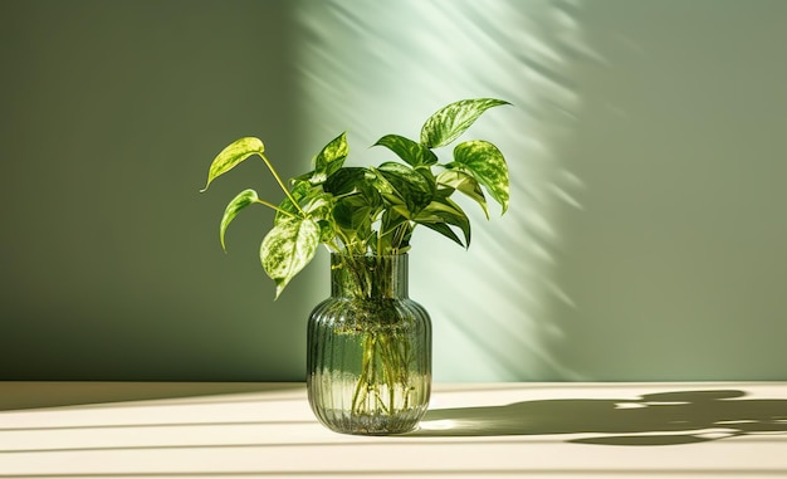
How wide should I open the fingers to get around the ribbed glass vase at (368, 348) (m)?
0.12 meters wide.
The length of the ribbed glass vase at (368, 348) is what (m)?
It comes to about 0.18 meters.
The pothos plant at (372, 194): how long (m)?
I make the pothos plant at (372, 194) about 0.29 meters.
